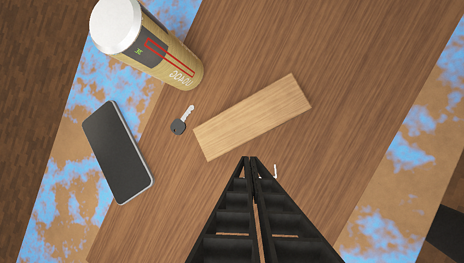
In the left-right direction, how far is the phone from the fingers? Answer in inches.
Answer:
7.5 inches left
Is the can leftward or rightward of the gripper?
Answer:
left
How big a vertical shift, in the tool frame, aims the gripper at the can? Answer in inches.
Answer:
3.1 inches up
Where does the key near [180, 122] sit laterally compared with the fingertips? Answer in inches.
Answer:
3.5 inches left
